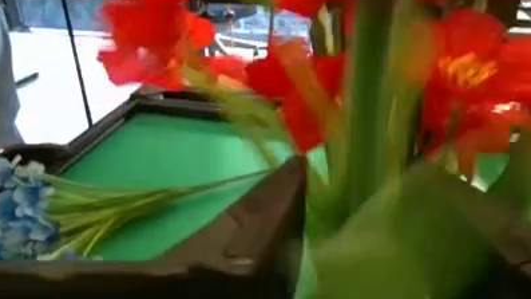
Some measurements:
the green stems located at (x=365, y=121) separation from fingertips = 0.016 m
